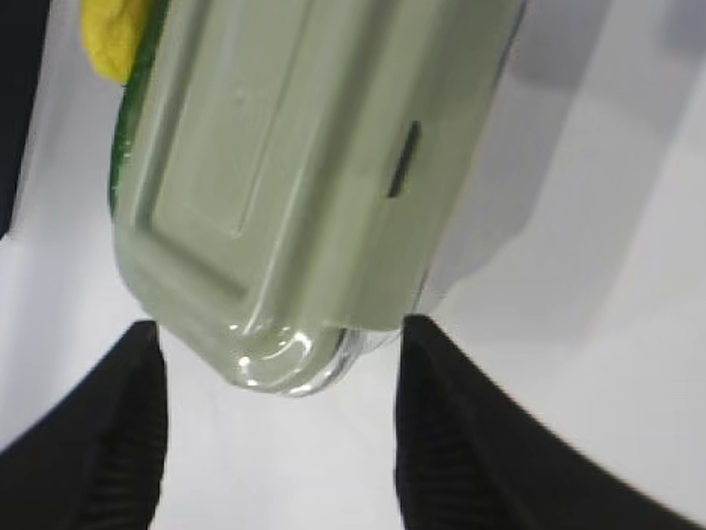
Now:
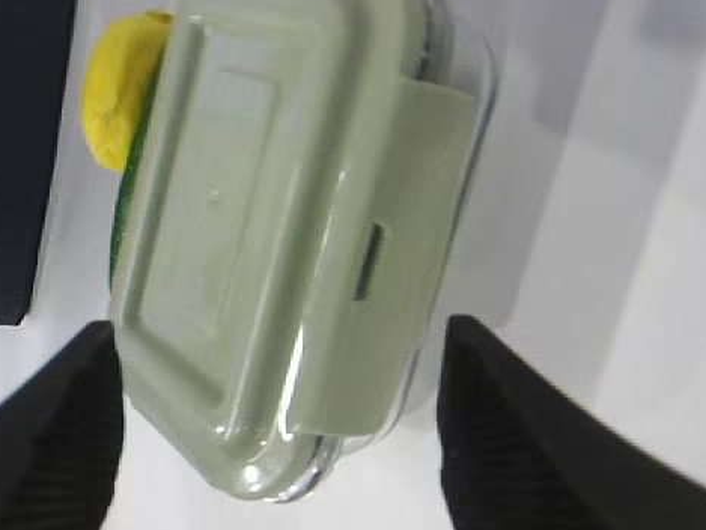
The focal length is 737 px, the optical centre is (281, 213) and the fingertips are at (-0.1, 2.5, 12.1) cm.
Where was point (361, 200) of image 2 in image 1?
[401, 98]
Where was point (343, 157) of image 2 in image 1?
[385, 53]
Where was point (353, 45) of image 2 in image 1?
out of view
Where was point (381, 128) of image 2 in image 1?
[426, 22]
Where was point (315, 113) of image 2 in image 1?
[357, 7]
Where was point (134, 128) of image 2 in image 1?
[139, 35]
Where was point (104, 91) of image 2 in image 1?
out of view
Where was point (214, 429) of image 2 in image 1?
[233, 325]
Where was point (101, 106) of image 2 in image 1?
[104, 10]
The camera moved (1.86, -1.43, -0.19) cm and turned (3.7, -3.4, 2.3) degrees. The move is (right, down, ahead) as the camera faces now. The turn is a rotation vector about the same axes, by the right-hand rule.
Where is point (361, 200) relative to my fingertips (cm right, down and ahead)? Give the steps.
In image 1: (401, 98)
Lens distortion: small
Without the rotation = (401, 98) rotated by (-3.7, 3.4, -2.3) degrees = (441, 140)
Disparity in x = 441 - 361 = 80 px
Pixels from centre = 441 - 281 = 160 px
Depth = (focal length × move right - pixels from centre × move ahead) / disparity = (737 × 1.86 - 160 × (-0.19)) / 80 = (1370.82 - (-30.4)) / 80 = 1401.22 / 80 = 17.5 cm
Right of the camera = (x - centre x) × depth / focal length = (361 - 281) × 17.5 / 737 = 1.9 cm
Down from the camera = (y - centre y) × depth / focal length = (200 - 213) × 17.5 / 737 = -0.3 cm
From the fingertips = (right, down, depth) - fingertips = (1.9, -0.3, 17.5) - (-0.1, 2.5, 12.1) = (2.0, -2.8, 5.4) cm
Would the fingertips close on that exact spot? no
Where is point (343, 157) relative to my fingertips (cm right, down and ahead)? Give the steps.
In image 1: (385, 53)
Lens distortion: small
Without the rotation = (385, 53) rotated by (-3.7, 3.4, -2.3) degrees = (423, 96)
Disparity in x = 423 - 343 = 80 px
Pixels from centre = 423 - 281 = 142 px
Depth = (focal length × move right - pixels from centre × move ahead) / disparity = (737 × 1.86 - 142 × (-0.19)) / 80 = (1370.82 - (-26.98)) / 80 = 1397.8 / 80 = 17.5 cm
Right of the camera = (x - centre x) × depth / focal length = (343 - 281) × 17.5 / 737 = 1.5 cm
Down from the camera = (y - centre y) × depth / focal length = (157 - 213) × 17.5 / 737 = -1.3 cm
From the fingertips = (right, down, depth) - fingertips = (1.5, -1.3, 17.5) - (-0.1, 2.5, 12.1) = (1.6, -3.8, 5.4) cm
Would the fingertips close on that exact spot? no
